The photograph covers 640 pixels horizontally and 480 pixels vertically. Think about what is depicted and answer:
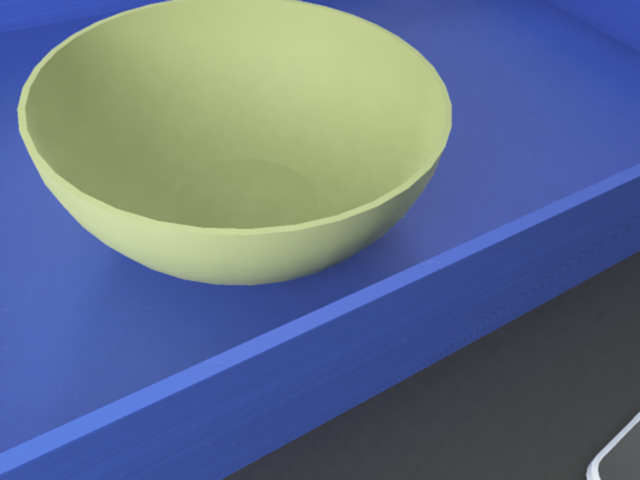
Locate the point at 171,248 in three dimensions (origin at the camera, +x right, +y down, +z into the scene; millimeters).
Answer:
(-56, 3, 224)

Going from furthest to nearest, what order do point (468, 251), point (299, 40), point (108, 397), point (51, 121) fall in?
point (299, 40)
point (51, 121)
point (108, 397)
point (468, 251)

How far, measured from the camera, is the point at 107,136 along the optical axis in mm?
327

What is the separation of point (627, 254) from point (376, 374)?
0.574 ft

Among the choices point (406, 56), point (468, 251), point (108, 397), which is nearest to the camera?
point (468, 251)

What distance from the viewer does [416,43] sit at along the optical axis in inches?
19.24

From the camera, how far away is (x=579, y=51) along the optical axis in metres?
0.497

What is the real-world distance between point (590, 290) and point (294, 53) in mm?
217

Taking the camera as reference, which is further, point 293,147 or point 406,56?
point 293,147

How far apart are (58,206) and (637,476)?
0.307 m

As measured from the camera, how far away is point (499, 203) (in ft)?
1.167

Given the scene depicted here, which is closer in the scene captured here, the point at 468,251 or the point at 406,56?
the point at 468,251

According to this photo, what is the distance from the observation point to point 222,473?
0.232 metres

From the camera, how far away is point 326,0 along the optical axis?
534mm

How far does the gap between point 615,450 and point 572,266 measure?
0.089 meters

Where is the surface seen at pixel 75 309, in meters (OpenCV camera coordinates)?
(-0.116, 0.033, 0.283)

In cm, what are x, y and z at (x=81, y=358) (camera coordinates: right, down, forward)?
(-10.5, 5.2, 26.5)

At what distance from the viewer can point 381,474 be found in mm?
240

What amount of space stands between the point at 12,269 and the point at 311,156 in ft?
0.572

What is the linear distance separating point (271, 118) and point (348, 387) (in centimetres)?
19.2

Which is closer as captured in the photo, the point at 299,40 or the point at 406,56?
the point at 406,56

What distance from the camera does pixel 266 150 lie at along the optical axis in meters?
0.367

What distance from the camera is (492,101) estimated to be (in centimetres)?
43.4
